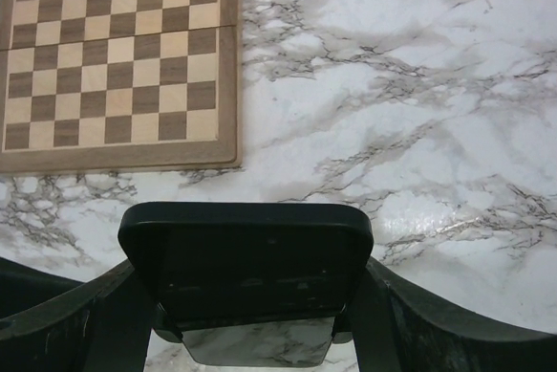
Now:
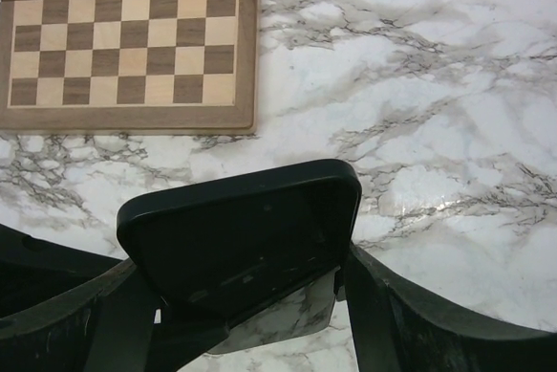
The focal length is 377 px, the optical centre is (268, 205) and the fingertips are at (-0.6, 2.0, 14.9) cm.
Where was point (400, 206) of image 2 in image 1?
[390, 233]
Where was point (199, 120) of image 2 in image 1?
[184, 156]
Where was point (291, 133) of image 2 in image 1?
[277, 164]
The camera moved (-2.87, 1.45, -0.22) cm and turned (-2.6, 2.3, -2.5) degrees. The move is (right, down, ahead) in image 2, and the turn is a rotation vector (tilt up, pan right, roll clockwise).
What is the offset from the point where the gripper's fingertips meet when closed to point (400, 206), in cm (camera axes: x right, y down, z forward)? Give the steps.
In image 1: (390, 233)
Lens distortion: small
Corrected for the turn = (390, 233) rotated by (2.6, -2.3, 2.5) degrees = (372, 221)
Shift in x = 372 - 400 = -28 px
Pixels from centre = 372 - 268 = 104 px
Depth = (focal length × move right - pixels from centre × move ahead) / shift = (377 × (-2.87) - 104 × (-0.22)) / (-28) = (-1081.99 - (-22.88)) / (-28) = -1059.11 / (-28) = 37.8 cm
Right of the camera ≈ 13.4 cm
Down from the camera ≈ 0.0 cm
Offset = (right, down, depth) - fingertips = (13.4, 0.0, 37.8) - (-0.6, 2.0, 14.9) = (14.0, -2.0, 22.9) cm
Would closing now pinch that exact spot? no
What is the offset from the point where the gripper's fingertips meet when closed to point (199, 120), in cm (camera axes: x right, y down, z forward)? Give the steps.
In image 1: (184, 156)
Lens distortion: small
Corrected for the turn = (184, 156) rotated by (2.6, -2.3, 2.5) degrees = (170, 134)
Shift in x = 170 - 199 = -29 px
Pixels from centre = 170 - 268 = -98 px
Depth = (focal length × move right - pixels from centre × move ahead) / shift = (377 × (-2.87) - (-98) × (-0.22)) / (-29) = (-1081.99 - 21.56) / (-29) = -1103.55 / (-29) = 38.1 cm
Right of the camera = (x - centre x) × depth / focal length = (199 - 268) × 38.1 / 377 = -7.0 cm
Down from the camera = (y - centre y) × depth / focal length = (120 - 205) × 38.1 / 377 = -8.6 cm
Offset = (right, down, depth) - fingertips = (-7.0, -8.6, 38.1) - (-0.6, 2.0, 14.9) = (-6.4, -10.6, 23.2) cm
Would closing now pinch that exact spot? no
